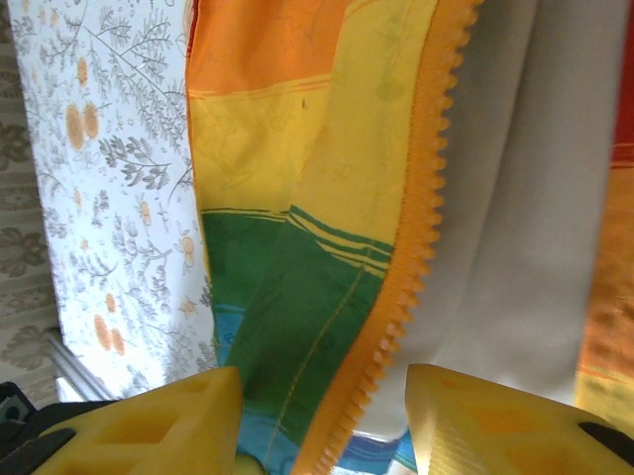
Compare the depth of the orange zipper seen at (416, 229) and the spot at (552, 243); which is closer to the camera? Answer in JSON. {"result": "orange zipper seen at (416, 229)"}
